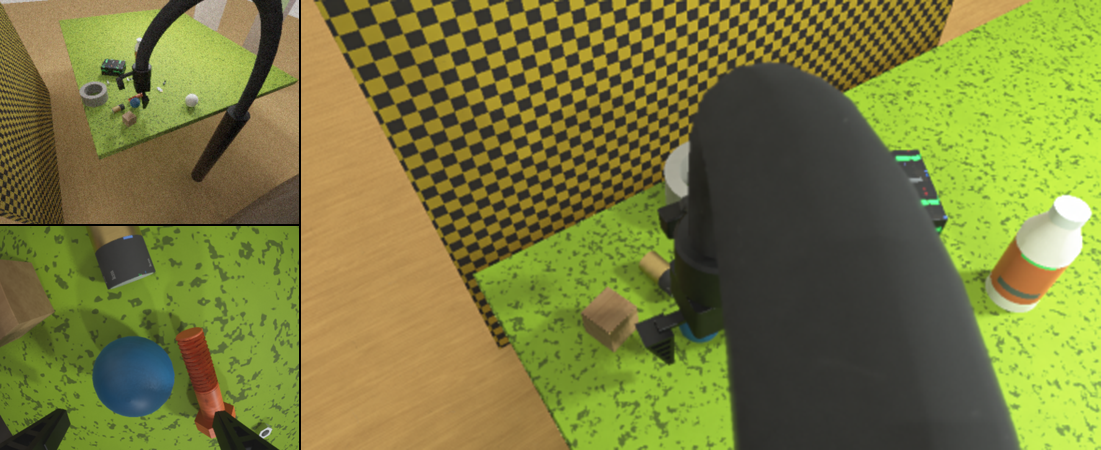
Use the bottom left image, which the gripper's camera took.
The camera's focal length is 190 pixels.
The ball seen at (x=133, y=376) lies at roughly 7.6cm from the camera.
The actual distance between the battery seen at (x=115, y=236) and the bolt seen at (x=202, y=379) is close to 8.5cm.
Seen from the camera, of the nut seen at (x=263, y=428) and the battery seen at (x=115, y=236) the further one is the nut.
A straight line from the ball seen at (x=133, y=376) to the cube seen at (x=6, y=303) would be 7.0cm long.
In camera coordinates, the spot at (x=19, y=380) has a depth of 12.7cm.
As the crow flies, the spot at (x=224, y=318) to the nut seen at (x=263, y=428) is 10.8cm.
